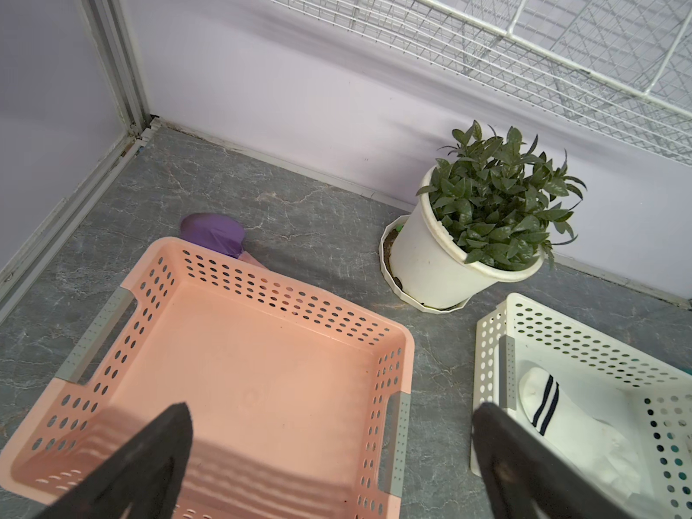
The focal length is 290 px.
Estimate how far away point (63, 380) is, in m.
0.23
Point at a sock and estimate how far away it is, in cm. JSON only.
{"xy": [591, 444], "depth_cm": 38.8}
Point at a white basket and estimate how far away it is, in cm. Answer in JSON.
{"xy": [617, 382], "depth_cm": 44.2}
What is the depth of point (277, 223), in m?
0.46
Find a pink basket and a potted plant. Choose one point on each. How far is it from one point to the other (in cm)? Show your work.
Pink basket: pixel (286, 366), depth ≈ 35.3 cm
Potted plant: pixel (473, 236), depth ≈ 32.2 cm
Difference across the image ≈ 25.7 cm
Depth difference = 35.3 - 32.2 = 3.1 cm
Distance = √(difference across the image² + depth difference²) = √(25.7² + 3.1²) = 25.9 cm
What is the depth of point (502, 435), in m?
0.08
